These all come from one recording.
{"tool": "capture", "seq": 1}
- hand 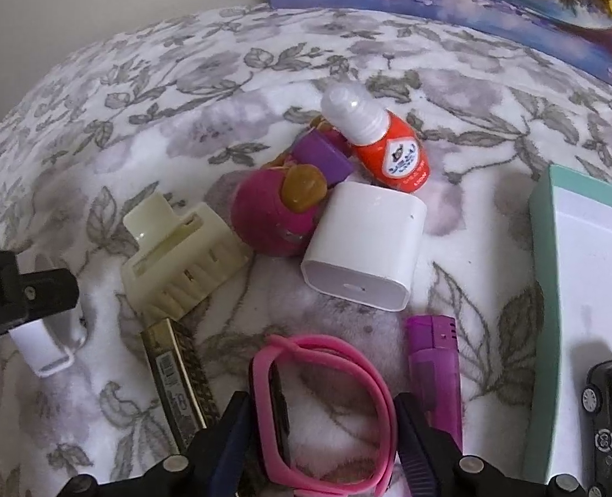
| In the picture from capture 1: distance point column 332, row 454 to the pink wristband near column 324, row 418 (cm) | 1.4 |
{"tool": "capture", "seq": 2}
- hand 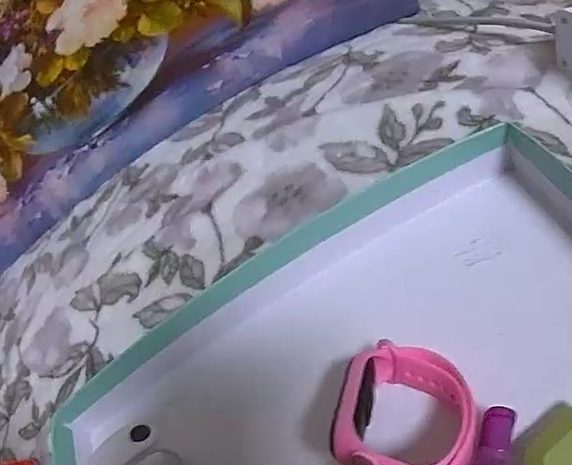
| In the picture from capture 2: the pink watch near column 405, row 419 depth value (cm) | 17.2 |
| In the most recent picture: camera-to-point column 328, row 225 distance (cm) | 22.5 |
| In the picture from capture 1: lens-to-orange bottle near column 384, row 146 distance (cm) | 12.9 |
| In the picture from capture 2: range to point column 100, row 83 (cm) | 39.3 |
